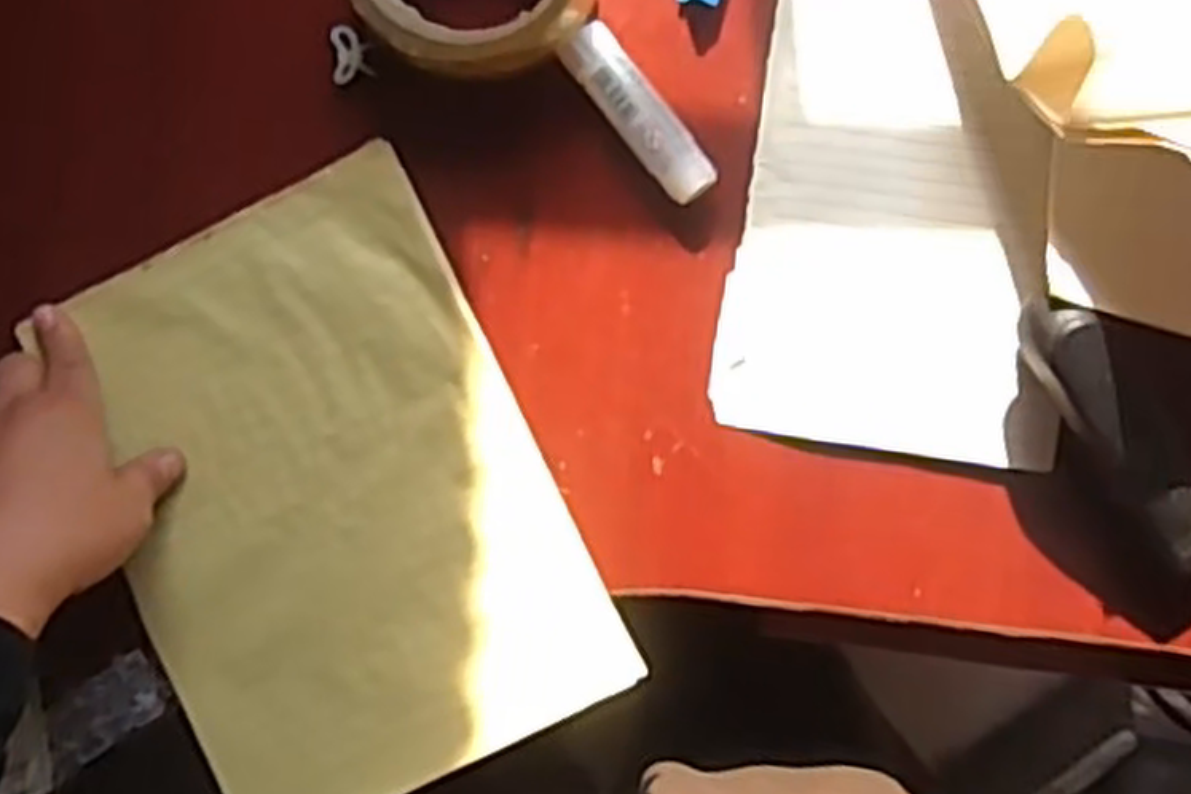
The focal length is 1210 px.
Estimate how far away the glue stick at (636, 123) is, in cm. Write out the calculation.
Edge pixels: (574, 32), (703, 196)
Actual size ≈ 8.9 cm
Apparent size = √((703 − 574)² + (196 − 32)²) = 209 px
Depth = focal length × actual size / apparent size = 1210 × 8.9 / 209 = 51.5 cm
